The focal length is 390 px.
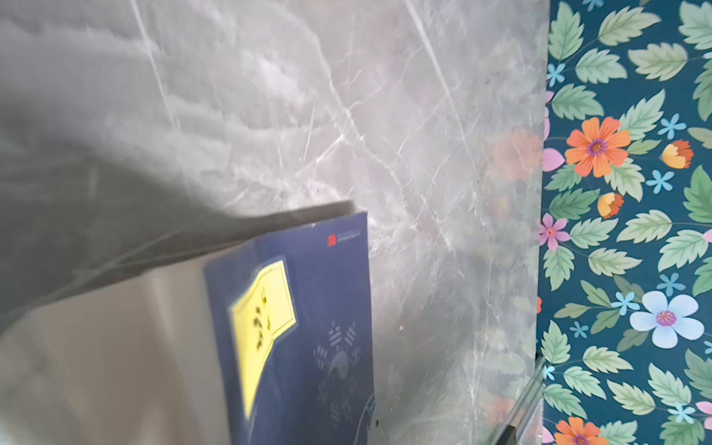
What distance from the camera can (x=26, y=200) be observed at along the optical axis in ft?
0.386

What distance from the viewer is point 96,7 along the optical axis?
5.37 inches

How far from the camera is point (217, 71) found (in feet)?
0.570

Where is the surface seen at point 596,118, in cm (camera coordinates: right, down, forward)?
(38.6, -15.0, 66.2)

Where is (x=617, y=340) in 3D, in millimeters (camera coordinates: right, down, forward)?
(451, 195, 671)

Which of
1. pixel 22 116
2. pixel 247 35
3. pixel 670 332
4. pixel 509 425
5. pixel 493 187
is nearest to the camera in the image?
pixel 22 116

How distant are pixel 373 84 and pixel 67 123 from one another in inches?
7.24

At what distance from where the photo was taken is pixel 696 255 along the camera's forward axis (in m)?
0.604

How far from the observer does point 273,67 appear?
199mm

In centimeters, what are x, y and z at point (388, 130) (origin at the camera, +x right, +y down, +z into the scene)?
(2.1, -5.9, 28.3)

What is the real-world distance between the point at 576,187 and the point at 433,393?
49.3 centimetres

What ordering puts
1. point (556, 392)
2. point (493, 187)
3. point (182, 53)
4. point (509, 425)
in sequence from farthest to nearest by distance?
point (556, 392), point (509, 425), point (493, 187), point (182, 53)

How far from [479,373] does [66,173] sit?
45.2 centimetres

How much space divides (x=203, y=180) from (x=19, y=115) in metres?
0.064

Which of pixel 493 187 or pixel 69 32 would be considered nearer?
pixel 69 32

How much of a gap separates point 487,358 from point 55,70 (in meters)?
0.487

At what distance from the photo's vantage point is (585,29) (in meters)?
0.661

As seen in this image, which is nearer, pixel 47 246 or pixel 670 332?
pixel 47 246

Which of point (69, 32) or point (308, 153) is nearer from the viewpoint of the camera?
point (69, 32)

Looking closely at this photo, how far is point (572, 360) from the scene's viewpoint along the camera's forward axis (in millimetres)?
717

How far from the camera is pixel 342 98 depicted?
0.242 metres

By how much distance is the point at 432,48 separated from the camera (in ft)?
1.101

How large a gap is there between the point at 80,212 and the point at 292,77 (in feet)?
0.397
